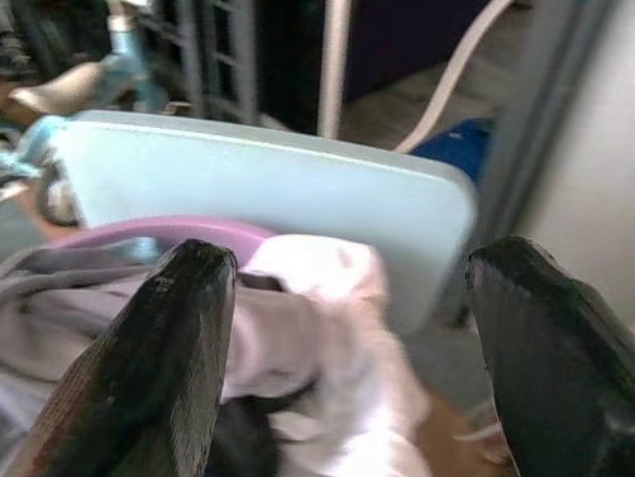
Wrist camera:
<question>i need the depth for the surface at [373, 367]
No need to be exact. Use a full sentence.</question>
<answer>The z-distance from the camera to the surface at [373, 367] is 34 centimeters.</answer>
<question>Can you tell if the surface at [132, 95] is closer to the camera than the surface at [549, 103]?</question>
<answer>nope</answer>
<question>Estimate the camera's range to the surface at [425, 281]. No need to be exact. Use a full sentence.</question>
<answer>The camera depth at the surface at [425, 281] is 44 centimeters.</answer>
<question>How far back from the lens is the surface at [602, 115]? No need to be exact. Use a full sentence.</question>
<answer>From the viewpoint of this photo, the surface at [602, 115] is 71 centimeters away.</answer>
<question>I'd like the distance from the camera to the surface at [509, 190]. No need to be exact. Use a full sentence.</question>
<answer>The camera is separated from the surface at [509, 190] by 81 centimeters.</answer>
